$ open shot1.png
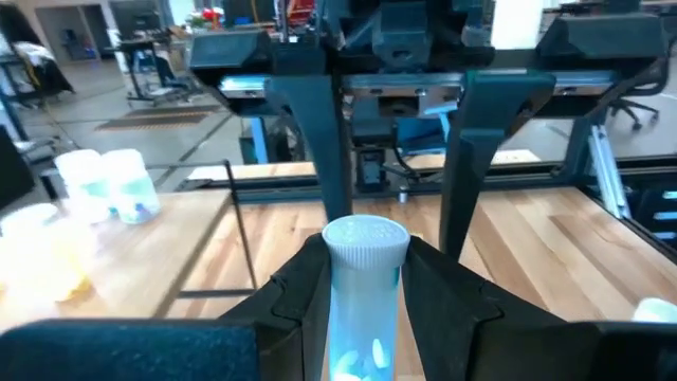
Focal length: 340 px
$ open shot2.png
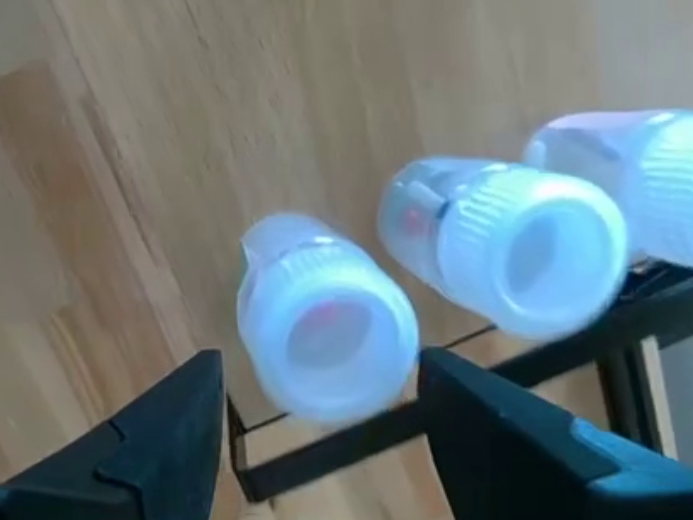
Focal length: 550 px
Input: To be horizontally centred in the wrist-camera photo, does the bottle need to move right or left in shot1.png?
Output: right
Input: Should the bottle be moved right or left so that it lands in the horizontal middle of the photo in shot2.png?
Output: left
